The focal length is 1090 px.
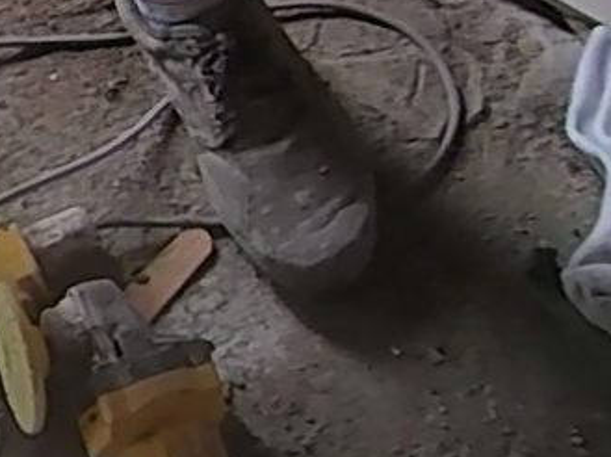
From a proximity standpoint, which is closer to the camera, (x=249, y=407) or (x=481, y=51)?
(x=249, y=407)

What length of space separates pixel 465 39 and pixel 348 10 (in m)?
0.090

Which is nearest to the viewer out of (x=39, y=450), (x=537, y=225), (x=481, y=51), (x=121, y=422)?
(x=121, y=422)

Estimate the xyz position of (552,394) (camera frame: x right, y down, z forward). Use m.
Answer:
(0.138, 0.093, 0.622)

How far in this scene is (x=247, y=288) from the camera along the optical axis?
2.140ft

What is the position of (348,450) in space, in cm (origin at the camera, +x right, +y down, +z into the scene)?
(2.3, 12.2, 60.9)

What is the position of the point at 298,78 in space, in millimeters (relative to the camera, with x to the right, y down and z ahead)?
(-4, -89, 643)

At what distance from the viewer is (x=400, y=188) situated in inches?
26.72

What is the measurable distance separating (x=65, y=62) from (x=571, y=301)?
0.356 meters

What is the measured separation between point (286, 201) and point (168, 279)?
93 mm

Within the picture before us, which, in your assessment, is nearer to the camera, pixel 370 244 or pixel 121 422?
pixel 121 422

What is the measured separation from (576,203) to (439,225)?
87 millimetres

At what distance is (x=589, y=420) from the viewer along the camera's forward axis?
61.6cm

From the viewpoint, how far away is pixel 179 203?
0.672m

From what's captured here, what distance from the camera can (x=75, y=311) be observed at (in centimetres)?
57.2

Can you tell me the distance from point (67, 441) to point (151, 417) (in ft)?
0.245

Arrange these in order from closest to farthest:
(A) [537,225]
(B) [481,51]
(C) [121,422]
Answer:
(C) [121,422] → (A) [537,225] → (B) [481,51]

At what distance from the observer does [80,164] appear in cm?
68.5

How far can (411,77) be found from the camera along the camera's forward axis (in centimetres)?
71.1

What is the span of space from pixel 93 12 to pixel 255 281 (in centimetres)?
22.6

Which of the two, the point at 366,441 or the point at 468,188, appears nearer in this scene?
the point at 366,441

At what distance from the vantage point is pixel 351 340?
0.631m

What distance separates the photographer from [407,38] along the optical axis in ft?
2.351
